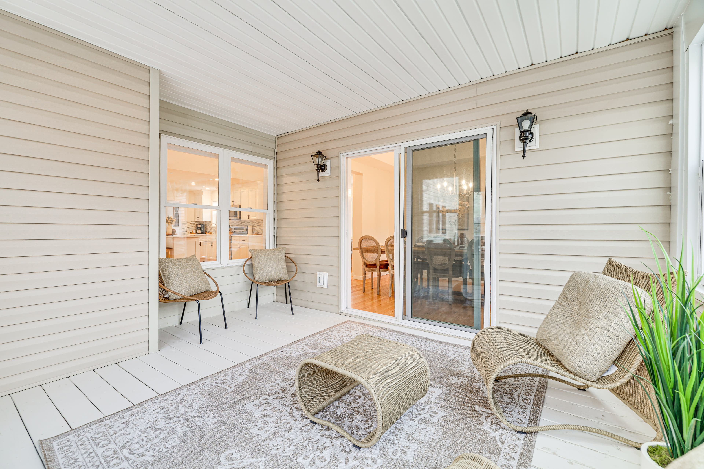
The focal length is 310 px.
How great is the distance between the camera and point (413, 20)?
7.37ft

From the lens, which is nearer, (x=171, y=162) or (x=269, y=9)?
(x=269, y=9)

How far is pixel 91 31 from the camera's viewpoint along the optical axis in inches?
92.9

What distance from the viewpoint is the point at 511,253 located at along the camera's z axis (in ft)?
9.70

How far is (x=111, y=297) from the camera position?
2.67m

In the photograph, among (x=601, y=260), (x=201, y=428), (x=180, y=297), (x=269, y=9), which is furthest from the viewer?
(x=180, y=297)

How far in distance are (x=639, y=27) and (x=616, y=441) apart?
9.13ft

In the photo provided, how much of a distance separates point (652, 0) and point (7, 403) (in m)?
4.95

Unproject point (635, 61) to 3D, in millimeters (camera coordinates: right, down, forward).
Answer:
(2206, -1344, 2428)

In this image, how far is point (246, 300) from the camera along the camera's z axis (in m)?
4.45

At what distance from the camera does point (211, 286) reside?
4.08 m

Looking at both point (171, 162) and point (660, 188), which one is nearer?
point (660, 188)

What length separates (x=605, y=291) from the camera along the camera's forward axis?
1746 mm

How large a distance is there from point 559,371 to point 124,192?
11.3ft

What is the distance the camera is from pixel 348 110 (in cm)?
388

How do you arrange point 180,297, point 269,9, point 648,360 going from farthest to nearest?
1. point 180,297
2. point 269,9
3. point 648,360

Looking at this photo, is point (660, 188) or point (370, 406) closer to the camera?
point (370, 406)

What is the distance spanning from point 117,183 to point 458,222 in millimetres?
3222

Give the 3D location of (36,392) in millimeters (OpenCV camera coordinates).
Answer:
(-2224, 1115, 2205)

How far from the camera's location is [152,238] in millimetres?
2879

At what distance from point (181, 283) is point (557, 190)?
3.73m

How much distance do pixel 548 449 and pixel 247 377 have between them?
1.96m

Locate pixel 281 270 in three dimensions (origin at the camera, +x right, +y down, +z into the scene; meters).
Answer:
(-0.97, 0.50, 4.34)
